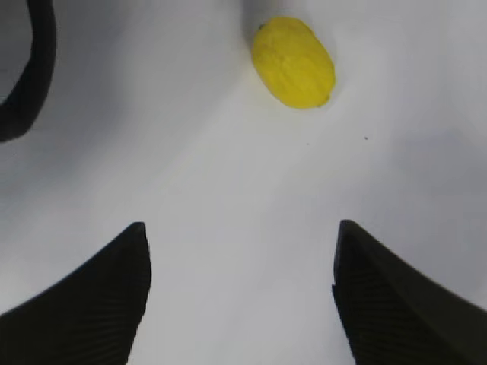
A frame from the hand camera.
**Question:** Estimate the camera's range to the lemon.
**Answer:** 9.4 inches

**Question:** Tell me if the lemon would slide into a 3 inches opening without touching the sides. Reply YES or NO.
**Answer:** YES

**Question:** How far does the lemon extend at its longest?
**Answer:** 2.6 inches

